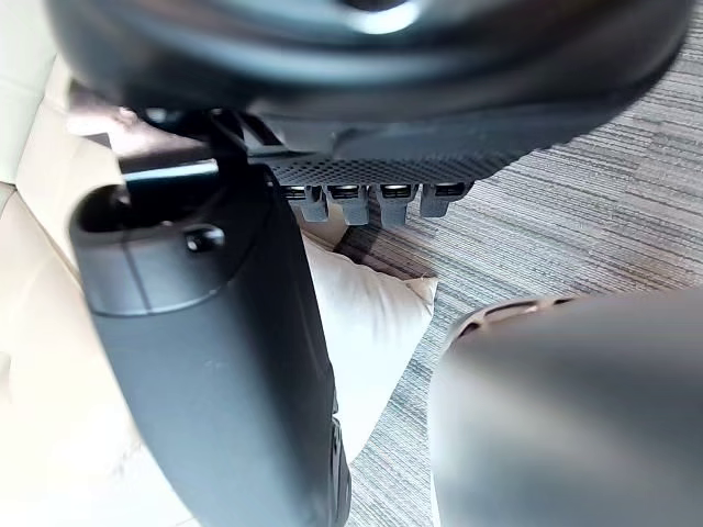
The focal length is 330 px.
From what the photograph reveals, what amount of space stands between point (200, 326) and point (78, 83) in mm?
44

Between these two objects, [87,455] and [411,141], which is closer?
[411,141]

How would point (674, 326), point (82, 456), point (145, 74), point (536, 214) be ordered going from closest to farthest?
point (145, 74)
point (674, 326)
point (82, 456)
point (536, 214)

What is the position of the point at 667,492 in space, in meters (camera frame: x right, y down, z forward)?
(0.071, 0.052, 0.074)

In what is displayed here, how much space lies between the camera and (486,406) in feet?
0.290

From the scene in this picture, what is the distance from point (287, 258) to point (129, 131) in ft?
0.106

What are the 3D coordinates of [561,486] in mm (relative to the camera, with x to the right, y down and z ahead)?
(54, 58, 87)

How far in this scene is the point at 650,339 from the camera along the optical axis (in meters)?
0.097

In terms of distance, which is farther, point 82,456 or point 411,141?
point 82,456

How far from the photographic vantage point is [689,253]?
0.450 meters

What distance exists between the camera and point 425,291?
602 millimetres

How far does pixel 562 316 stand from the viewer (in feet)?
0.448

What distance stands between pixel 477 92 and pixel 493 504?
10.8 cm

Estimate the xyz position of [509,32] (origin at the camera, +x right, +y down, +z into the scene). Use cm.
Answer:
(1.8, -2.9, 4.0)

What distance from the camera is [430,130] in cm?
5.3

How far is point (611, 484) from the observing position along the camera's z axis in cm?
8.1

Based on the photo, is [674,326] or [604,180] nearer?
[674,326]

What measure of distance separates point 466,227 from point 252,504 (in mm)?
583

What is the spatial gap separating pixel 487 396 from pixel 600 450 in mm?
35

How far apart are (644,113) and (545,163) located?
0.143 metres

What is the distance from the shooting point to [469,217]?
0.590 metres

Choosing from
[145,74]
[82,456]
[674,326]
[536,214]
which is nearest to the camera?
[145,74]

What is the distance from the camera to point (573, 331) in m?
0.111
